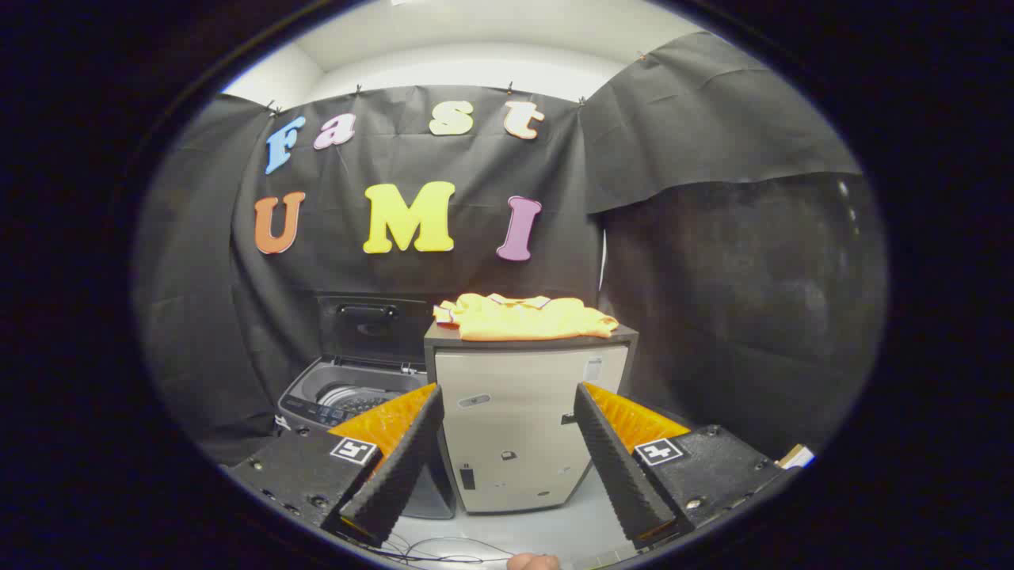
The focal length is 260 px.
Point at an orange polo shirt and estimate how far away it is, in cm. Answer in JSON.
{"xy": [494, 317], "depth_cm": 46.6}
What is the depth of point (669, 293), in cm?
70.6
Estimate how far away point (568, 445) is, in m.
0.477
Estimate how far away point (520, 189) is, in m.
0.969
